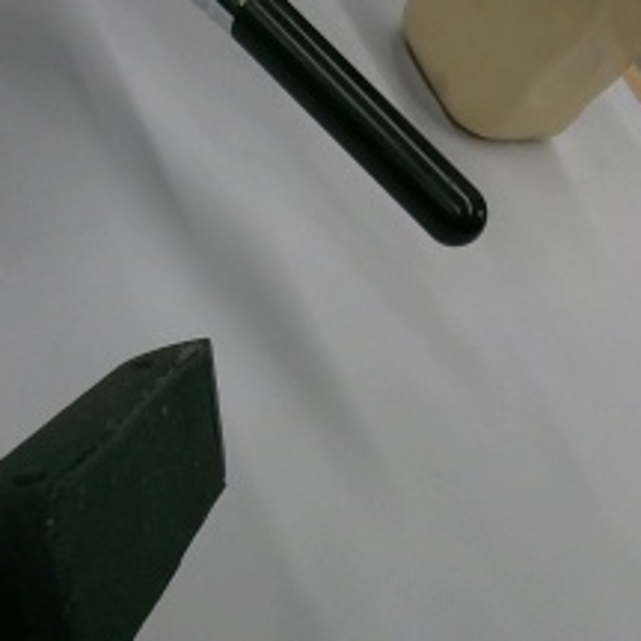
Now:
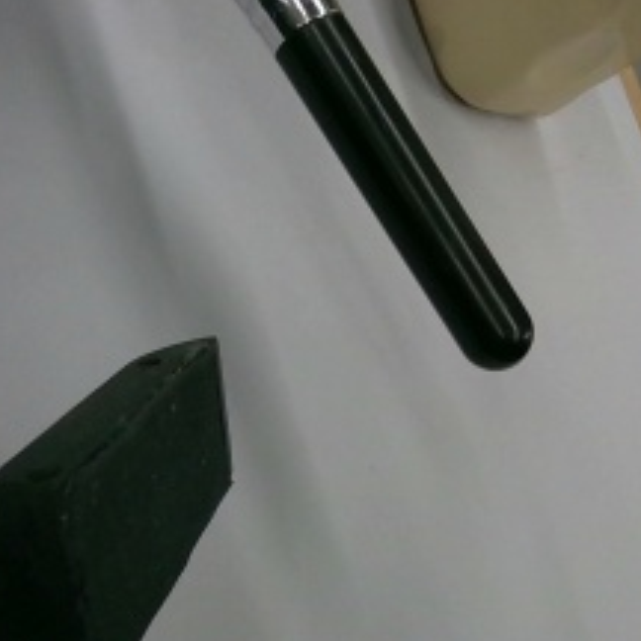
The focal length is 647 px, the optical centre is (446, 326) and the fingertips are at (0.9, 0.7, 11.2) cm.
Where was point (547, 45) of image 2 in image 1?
[540, 64]
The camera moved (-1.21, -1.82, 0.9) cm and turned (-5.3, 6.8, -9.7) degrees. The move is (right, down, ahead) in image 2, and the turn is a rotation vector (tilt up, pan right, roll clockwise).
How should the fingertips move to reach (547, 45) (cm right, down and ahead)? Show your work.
In image 1: (540, 64)
Lens distortion: small
Corrected for the turn = (540, 64) rotated by (5.3, -6.8, 9.7) degrees = (514, 10)
Disparity in y = 10 − 45 = -35 px
Pixels from centre = 10 − 326 = -316 px
Depth = (focal length × move down − pixels from centre × move ahead) / disparity = (647 × (-1.82) − (-316) × 0.9) / (-35) = (-1177.54 − (-284.4)) / (-35) = -893.14 / (-35) = 25.5 cm
Right of the camera = (x − centre x) × depth / focal length = (547 − 446) × 25.5 / 647 = 4.0 cm
Down from the camera = (y − centre y) × depth / focal length = (45 − 326) × 25.5 / 647 = -11.1 cm
Offset = (right, down, depth) − fingertips = (4.0, -11.1, 25.5) − (0.9, 0.7, 11.2) = (3.1, -11.8, 14.3) cm
Between the fingers? no
